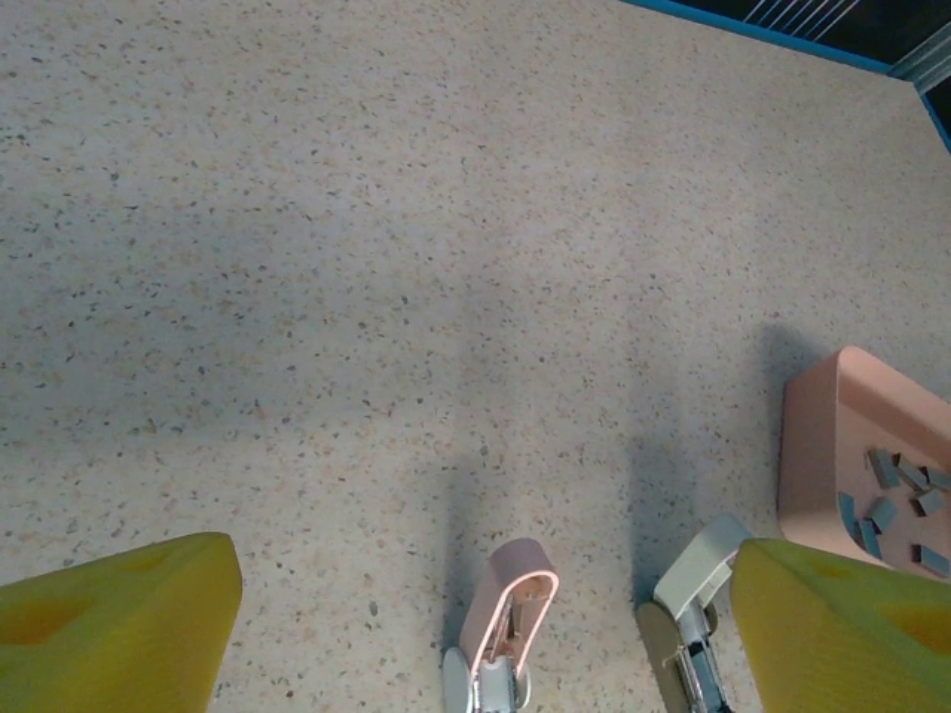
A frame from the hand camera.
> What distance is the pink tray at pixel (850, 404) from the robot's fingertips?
39.1 cm
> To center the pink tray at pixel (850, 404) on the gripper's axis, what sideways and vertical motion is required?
Right 24.9 cm, down 13.4 cm
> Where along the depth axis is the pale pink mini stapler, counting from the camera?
22.0 cm
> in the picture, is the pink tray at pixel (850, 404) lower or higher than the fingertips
Higher
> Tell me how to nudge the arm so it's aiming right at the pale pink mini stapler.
Right 0.2 cm, down 13.7 cm
